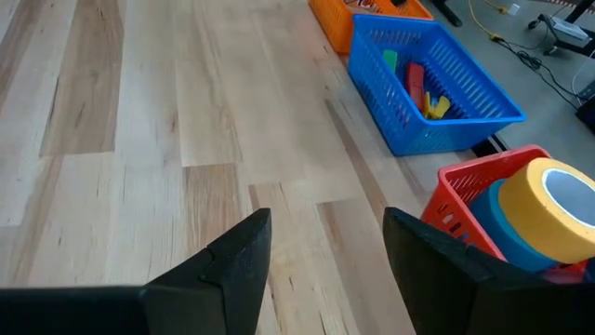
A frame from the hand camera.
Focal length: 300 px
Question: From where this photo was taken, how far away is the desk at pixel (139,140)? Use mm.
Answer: 223 millimeters

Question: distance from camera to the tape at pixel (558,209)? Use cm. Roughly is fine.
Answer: 17 centimeters

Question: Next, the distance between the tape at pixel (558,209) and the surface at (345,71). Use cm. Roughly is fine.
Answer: 24 centimeters

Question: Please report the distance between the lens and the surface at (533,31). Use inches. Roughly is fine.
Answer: 121 inches

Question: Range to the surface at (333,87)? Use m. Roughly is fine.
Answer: 0.31 meters

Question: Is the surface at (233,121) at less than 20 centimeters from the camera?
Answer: no

